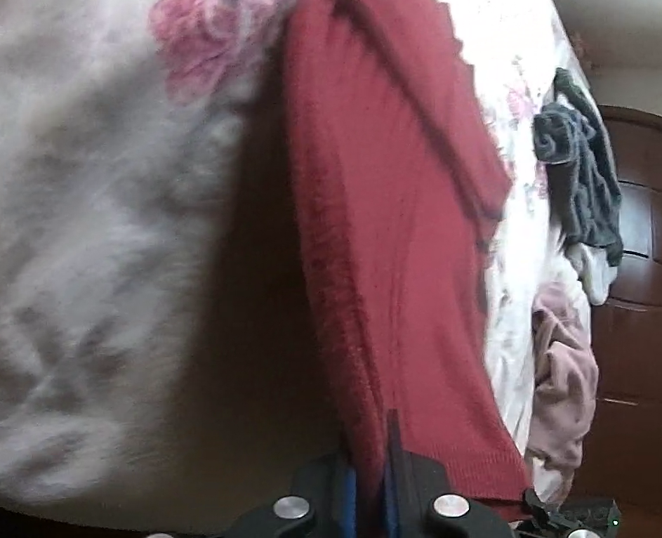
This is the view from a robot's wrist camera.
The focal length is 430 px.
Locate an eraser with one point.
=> I don't see an eraser.
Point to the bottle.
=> I can't find the bottle in this picture.
